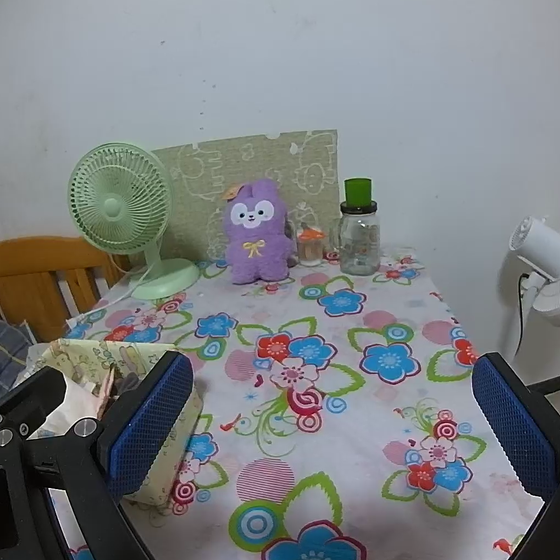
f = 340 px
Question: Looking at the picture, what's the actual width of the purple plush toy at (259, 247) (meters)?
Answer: 0.122

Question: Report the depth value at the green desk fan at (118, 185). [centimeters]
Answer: 50.3

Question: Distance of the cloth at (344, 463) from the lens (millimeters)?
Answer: 296

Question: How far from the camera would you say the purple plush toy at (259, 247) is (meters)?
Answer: 0.660

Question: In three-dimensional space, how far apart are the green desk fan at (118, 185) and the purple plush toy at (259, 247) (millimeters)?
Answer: 300

